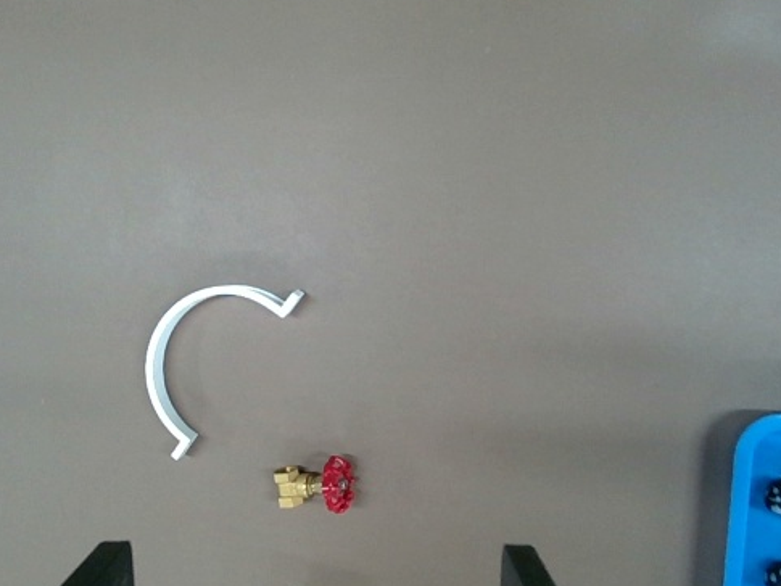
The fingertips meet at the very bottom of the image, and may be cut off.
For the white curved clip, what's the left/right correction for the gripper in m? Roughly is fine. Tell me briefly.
Just about 0.06 meters left.

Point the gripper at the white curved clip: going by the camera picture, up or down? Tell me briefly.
Move the hand up.

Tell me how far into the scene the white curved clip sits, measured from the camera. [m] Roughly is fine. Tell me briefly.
0.57 meters or so.

